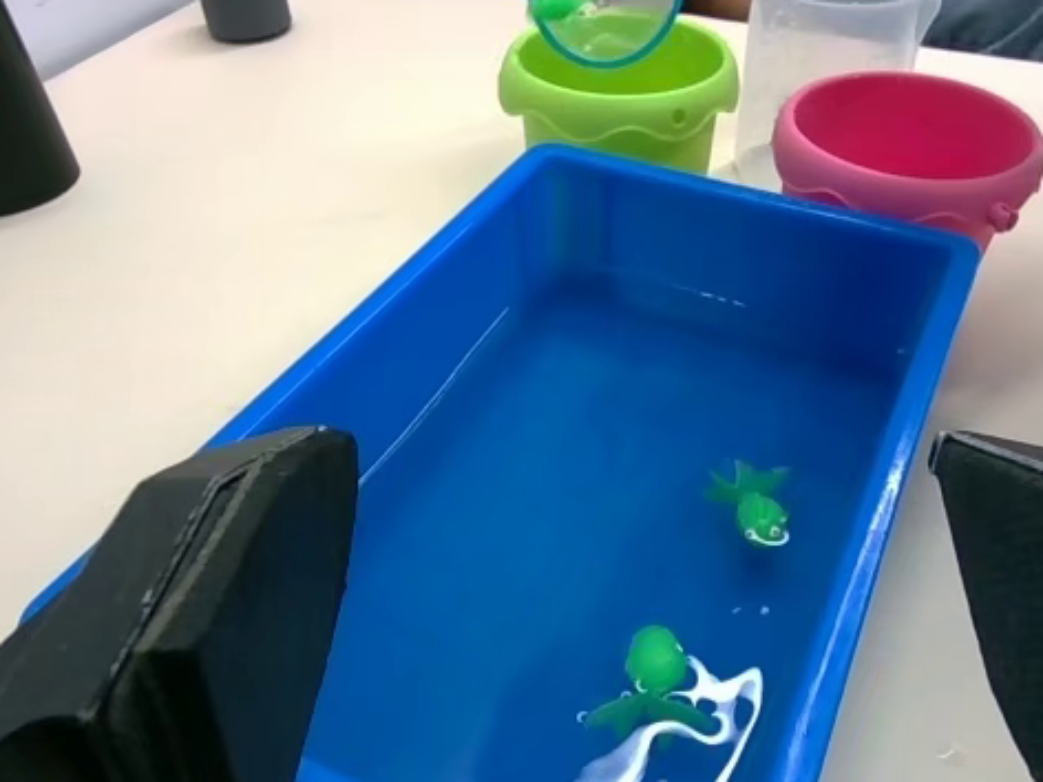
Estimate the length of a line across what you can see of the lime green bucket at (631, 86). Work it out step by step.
Physical span ≈ 11.2 cm
Edge pixels: (501, 65), (735, 104)
Span in pixels = √((735 − 501)² + (104 − 65)²) = 237 px
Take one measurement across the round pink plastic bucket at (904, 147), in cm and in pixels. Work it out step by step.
Physical span ≈ 10.9 cm
Edge pixels: (781, 113), (1039, 184)
Span in pixels = √((1039 − 781)² + (184 − 113)²) = 268 px
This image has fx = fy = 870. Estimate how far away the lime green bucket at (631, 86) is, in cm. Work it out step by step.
Distance from the camera = focal length × physical span / span in pixels = 870 × 11.2 / 237 = 41.1 cm
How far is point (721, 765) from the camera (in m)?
0.250
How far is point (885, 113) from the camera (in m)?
0.409
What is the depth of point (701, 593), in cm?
29.0
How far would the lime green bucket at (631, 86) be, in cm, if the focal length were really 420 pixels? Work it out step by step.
Distance from the camera = focal length × physical span / span in pixels = 420 × 11.2 / 237 = 19.8 cm
